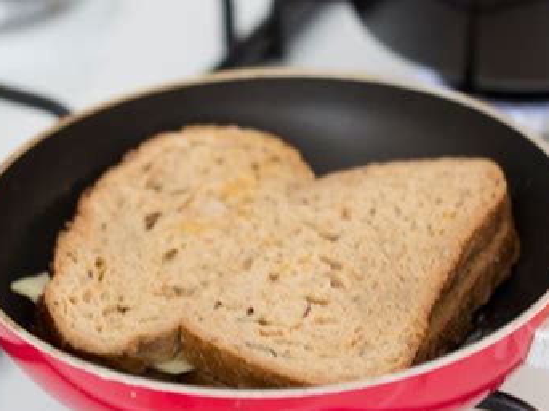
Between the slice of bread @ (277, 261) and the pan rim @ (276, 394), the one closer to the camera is the pan rim.
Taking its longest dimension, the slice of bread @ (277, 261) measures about 15.7 cm.
